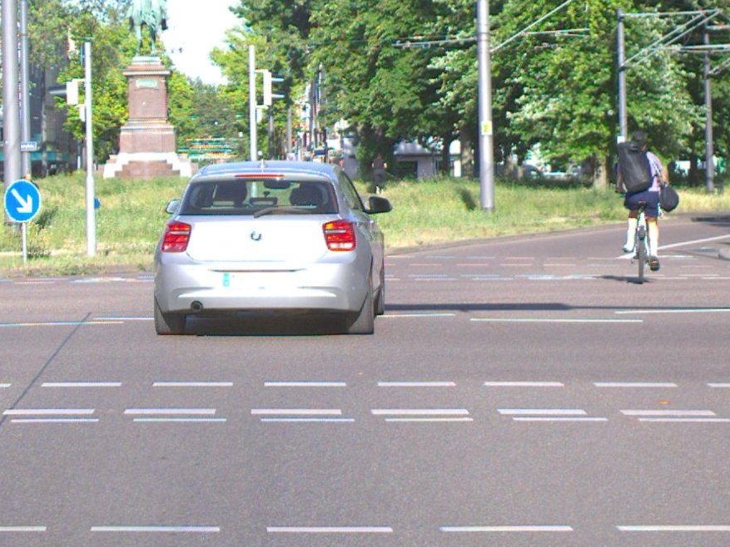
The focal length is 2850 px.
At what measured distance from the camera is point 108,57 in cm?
4658

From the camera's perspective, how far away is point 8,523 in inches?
460

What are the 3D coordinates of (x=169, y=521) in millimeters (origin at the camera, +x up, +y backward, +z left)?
(-1015, -11742, 805)

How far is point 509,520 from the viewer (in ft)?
38.9

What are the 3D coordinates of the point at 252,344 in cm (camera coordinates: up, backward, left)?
(-54, -2158, 85)

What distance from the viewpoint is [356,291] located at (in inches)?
863

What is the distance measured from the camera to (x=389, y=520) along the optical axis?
11.9 metres

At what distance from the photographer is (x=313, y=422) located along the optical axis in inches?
616

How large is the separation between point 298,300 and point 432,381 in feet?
12.7

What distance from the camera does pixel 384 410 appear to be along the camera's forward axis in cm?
1633

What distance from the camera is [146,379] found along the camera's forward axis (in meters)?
18.4

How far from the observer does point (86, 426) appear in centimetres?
1543

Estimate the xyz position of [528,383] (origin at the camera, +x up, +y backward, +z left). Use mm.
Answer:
(-693, -18156, -1038)
